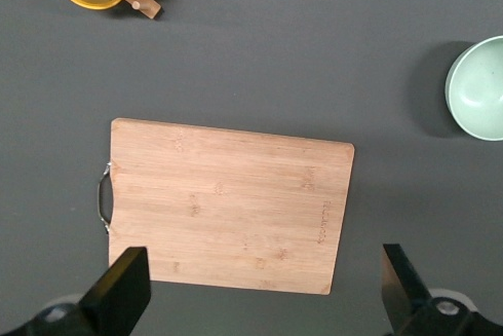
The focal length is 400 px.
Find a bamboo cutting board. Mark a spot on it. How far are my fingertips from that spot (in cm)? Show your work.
Where the fingertips would meet: pixel (266, 271), depth ~ 16.4 cm
Bamboo cutting board: pixel (230, 209), depth ~ 56.6 cm
Forward = object depth - fingertip depth = 56.6 - 16.4 = 40.2 cm
Right of the fingertips ~ -7.7 cm
Down from the fingertips ~ 6.4 cm
Distance = sqrt(forward**2 + right**2 + down**2) = sqrt(40.2**2 + (-7.7)**2 + 6.4**2) = 41.4 cm
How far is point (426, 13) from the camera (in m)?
0.529
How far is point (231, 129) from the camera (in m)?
0.551
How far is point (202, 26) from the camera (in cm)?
52.0
